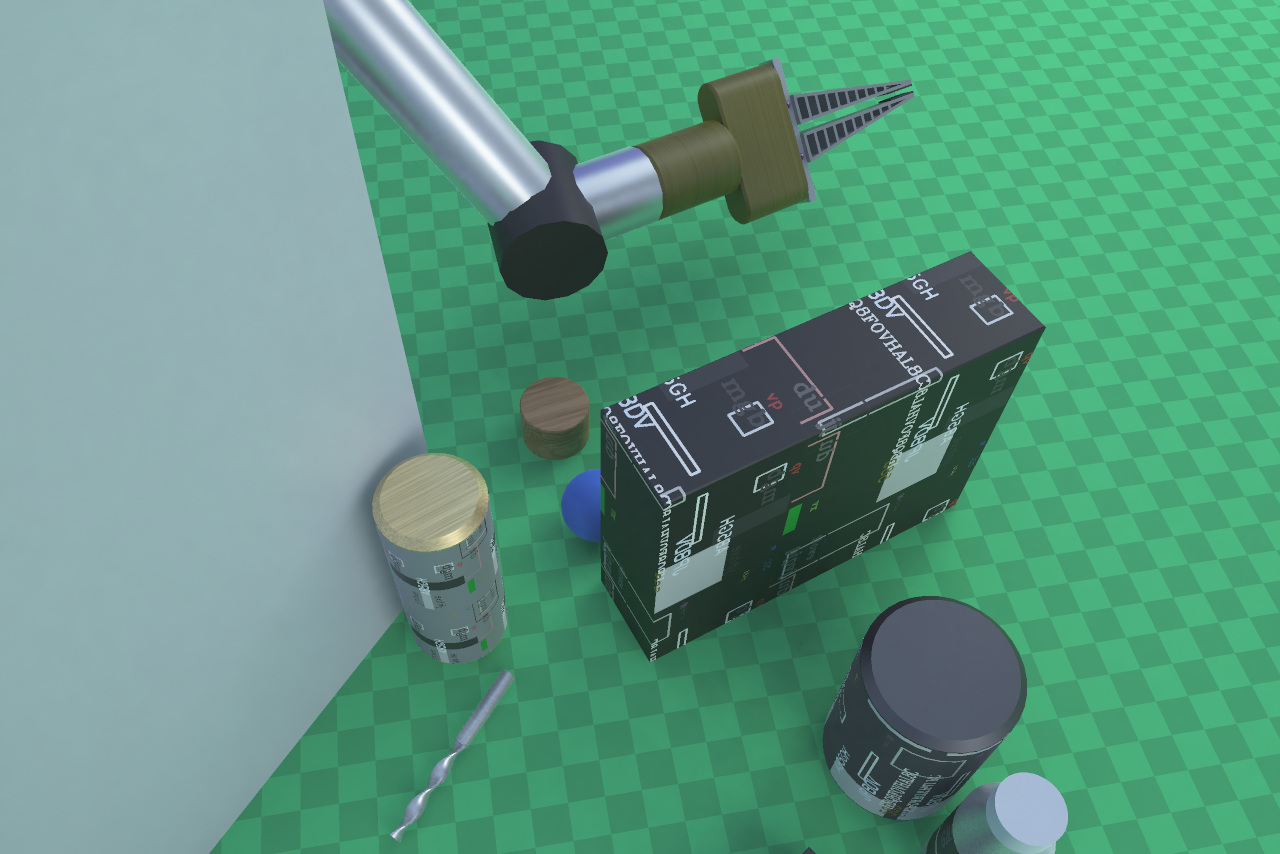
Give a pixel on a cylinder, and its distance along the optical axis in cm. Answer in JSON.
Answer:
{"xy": [555, 418], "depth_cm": 65.2}

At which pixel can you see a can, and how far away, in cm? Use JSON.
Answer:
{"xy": [922, 706], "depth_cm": 47.3}

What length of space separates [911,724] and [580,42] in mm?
654

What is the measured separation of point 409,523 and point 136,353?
6.80 inches

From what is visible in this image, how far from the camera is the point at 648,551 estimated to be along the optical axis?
51.1 cm

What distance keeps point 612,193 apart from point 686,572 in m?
0.24

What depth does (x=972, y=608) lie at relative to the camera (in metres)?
0.50

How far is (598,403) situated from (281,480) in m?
0.28

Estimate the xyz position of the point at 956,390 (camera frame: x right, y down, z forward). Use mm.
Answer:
(153, -18, 528)

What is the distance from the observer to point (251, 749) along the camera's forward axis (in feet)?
1.72

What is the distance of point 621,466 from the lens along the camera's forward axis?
1.626 ft

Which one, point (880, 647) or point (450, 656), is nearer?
point (880, 647)

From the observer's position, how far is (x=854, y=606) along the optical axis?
62.1cm

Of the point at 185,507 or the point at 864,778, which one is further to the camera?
the point at 864,778

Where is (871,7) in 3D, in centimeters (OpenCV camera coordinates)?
(20.2, -36.6, 95.4)

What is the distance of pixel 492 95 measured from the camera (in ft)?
2.86

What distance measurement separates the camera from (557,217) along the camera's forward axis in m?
0.60

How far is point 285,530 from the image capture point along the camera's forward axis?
1.522 ft

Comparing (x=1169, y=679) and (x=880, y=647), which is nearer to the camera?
(x=880, y=647)
